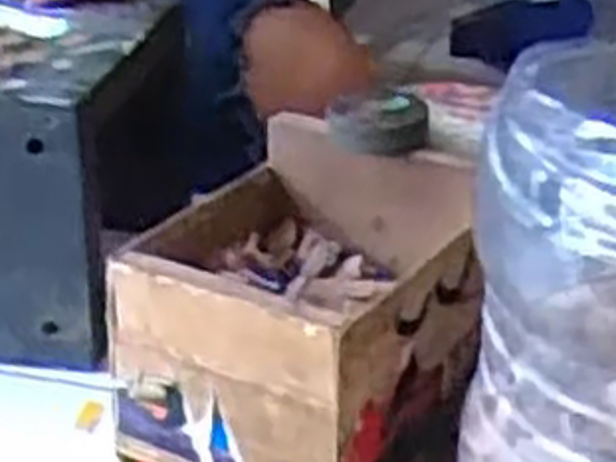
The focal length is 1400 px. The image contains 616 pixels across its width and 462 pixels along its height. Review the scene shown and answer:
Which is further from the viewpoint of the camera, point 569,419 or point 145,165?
point 145,165

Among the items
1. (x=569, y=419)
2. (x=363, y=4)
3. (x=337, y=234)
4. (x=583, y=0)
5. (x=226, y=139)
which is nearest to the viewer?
(x=569, y=419)

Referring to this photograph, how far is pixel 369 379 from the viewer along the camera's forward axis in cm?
75.9

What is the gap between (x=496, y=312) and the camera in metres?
0.699

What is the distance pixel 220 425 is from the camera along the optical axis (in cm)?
77.8

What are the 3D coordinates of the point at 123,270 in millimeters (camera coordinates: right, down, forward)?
(-102, 22, 772)

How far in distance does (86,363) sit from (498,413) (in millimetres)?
365

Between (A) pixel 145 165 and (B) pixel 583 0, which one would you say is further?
(B) pixel 583 0

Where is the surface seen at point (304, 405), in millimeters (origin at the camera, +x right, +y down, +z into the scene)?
(-2, 92, 744)

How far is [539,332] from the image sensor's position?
662 millimetres

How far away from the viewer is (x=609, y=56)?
78.4cm

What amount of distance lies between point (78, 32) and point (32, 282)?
0.188 m

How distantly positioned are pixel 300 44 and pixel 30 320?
0.366 meters

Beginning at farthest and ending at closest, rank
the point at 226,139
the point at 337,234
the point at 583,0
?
the point at 583,0, the point at 226,139, the point at 337,234

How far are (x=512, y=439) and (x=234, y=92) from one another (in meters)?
0.535

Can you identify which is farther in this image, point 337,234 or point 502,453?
point 337,234

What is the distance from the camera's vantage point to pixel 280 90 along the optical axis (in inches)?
46.95

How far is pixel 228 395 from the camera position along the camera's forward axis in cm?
76.7

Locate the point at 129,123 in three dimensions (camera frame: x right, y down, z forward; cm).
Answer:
(-14.5, -8.7, 113.3)

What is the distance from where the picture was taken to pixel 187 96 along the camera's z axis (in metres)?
1.124

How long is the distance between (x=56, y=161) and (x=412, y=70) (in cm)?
73.5

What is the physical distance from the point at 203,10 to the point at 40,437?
0.396 m

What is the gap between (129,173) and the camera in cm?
117.7
